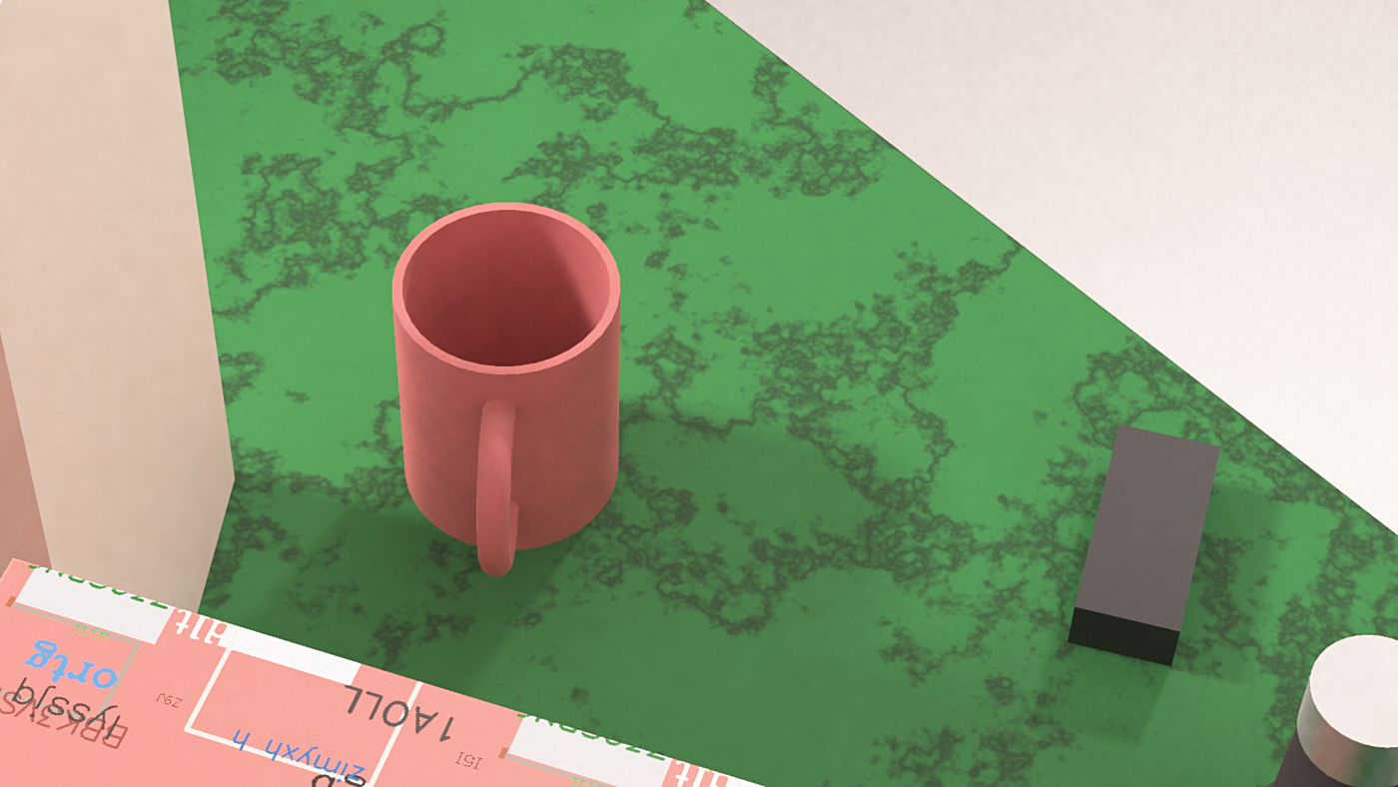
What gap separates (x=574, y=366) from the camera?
0.962m

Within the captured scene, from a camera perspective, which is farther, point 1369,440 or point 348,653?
point 1369,440

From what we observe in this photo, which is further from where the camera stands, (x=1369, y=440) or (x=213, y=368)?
(x=1369, y=440)

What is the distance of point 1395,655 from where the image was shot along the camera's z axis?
723mm

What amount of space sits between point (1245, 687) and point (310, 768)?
1.482 feet

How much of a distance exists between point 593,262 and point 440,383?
0.065m

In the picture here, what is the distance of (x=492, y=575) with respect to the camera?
0.979 metres

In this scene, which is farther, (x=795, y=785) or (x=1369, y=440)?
(x=1369, y=440)

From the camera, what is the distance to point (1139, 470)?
1024 mm

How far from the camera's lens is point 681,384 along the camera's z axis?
3.498 feet

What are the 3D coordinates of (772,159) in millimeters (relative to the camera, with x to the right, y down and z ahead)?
(26, -82, 1132)

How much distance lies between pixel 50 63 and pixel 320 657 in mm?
201

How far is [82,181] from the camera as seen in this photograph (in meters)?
0.805

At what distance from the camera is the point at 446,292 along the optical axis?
1014mm

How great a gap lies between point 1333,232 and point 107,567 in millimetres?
1622

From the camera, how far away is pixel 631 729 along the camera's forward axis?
980mm

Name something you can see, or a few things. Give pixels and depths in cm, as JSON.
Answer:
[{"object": "mug", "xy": [508, 415], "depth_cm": 95.9}]

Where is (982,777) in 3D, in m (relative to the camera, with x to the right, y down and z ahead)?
(0.085, 0.116, 0.972)
